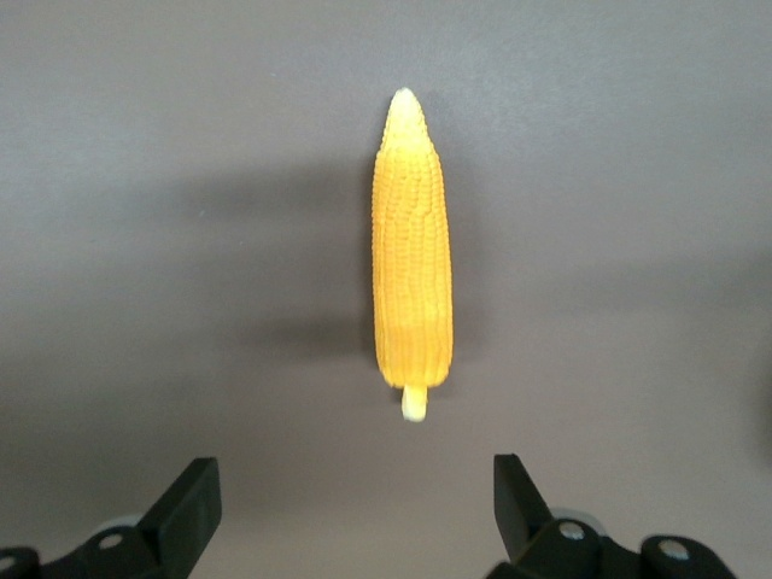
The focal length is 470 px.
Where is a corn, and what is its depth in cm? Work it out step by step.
Location: (413, 253)
Opposite edges: (406, 88), (417, 421)
Size in the image = √((417 − 406)² + (421 − 88)²) = 333 px
Real size ≈ 20.8 cm
Depth = focal length × real size / size in the image = 470 × 20.8 / 333 = 29.4 cm
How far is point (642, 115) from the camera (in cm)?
27.8
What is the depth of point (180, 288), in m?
0.321
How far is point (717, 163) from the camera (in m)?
0.285
